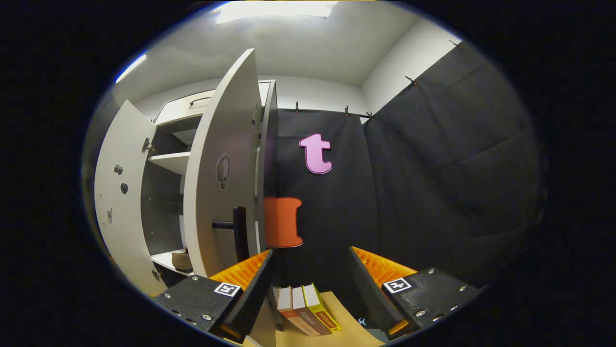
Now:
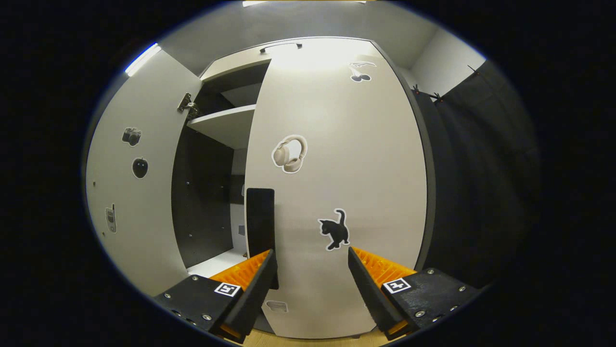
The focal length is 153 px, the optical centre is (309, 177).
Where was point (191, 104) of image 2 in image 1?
[150, 145]
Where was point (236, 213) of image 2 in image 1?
[181, 222]
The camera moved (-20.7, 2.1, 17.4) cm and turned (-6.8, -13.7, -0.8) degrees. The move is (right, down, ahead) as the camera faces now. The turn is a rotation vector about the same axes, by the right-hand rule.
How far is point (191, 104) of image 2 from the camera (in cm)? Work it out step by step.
Match in image 1: (150, 145)
Lens distortion: too large to triangulate
Estimated depth ≈ 26.5 cm
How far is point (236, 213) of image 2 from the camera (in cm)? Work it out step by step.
Match in image 1: (181, 222)
Lens distortion: too large to triangulate
Estimated depth ≈ 54.4 cm
